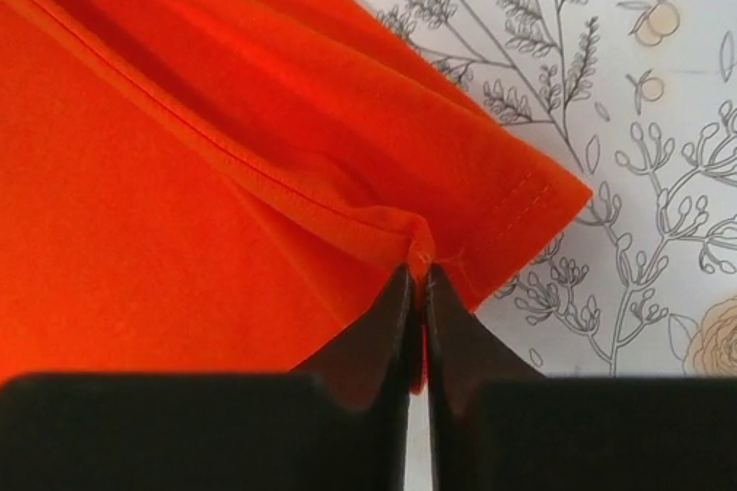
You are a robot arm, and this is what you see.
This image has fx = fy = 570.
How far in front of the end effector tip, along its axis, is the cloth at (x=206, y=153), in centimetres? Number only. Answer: 5.0
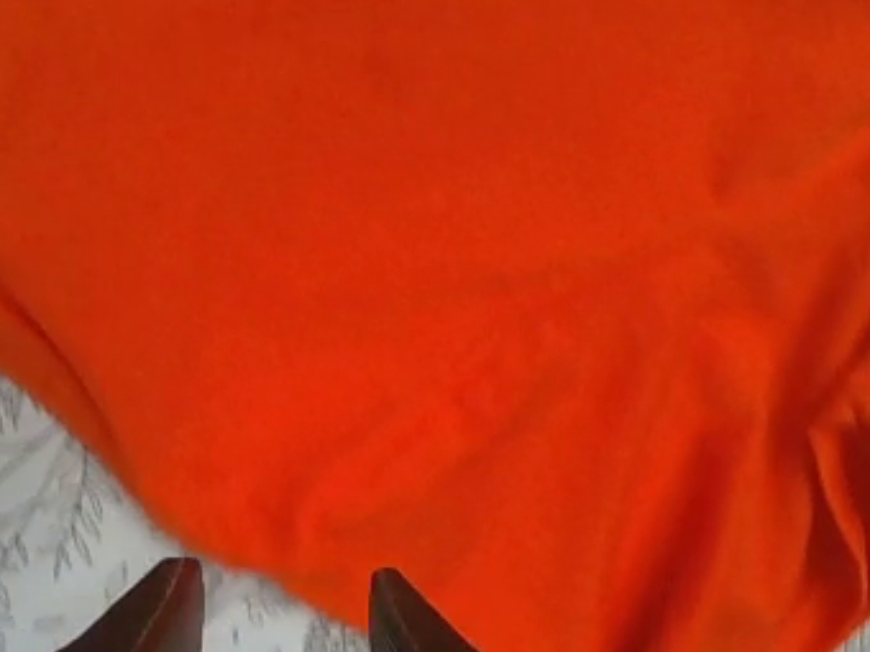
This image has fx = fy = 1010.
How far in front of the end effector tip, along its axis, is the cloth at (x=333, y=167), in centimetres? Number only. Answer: 11.1
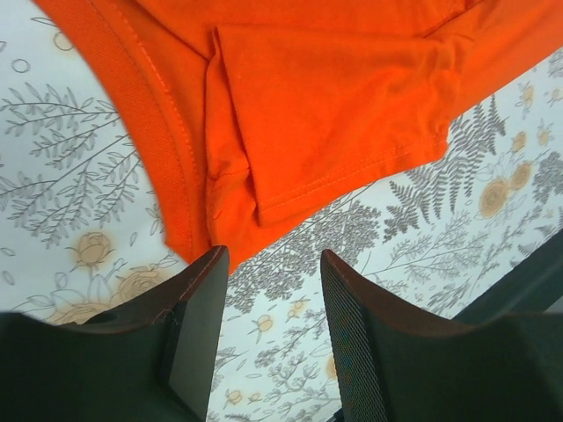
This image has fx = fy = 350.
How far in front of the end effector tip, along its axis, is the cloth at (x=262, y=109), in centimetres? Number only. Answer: 8.7
